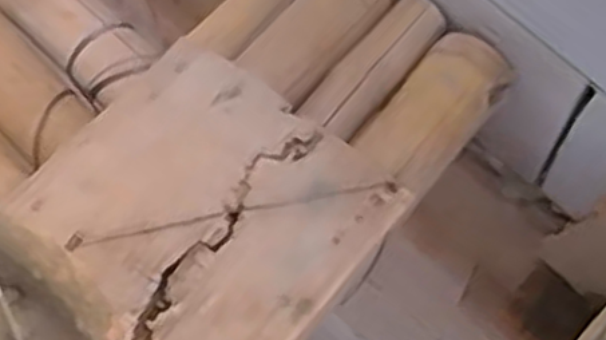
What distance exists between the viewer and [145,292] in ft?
2.233

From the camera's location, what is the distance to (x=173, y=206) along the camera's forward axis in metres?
0.699

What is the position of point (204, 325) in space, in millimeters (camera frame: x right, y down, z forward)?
(-67, 106, 662)

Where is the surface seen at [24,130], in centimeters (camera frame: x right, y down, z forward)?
(-23.2, -3.3, 82.0)

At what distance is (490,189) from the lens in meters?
0.942

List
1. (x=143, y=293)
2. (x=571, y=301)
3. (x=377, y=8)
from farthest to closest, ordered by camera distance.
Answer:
(x=571, y=301)
(x=377, y=8)
(x=143, y=293)

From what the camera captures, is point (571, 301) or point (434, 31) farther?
point (571, 301)

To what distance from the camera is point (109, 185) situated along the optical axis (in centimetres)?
73.5

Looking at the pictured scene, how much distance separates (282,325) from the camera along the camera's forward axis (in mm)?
656

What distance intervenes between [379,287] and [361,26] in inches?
31.05

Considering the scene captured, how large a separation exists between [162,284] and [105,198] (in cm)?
8.7

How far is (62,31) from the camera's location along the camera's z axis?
85.5cm

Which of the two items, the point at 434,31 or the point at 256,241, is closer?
the point at 256,241

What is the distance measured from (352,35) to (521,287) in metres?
0.383

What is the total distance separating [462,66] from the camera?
0.737 m

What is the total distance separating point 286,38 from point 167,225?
199 millimetres

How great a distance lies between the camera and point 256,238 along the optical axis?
0.685 metres

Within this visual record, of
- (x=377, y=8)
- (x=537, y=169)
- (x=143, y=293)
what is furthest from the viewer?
(x=537, y=169)

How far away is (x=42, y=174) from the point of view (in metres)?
0.765

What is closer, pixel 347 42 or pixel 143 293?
pixel 143 293

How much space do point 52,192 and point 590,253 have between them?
1.560ft

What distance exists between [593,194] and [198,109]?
0.332 meters

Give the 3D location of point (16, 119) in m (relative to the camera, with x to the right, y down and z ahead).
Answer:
(-0.239, -0.042, 0.823)
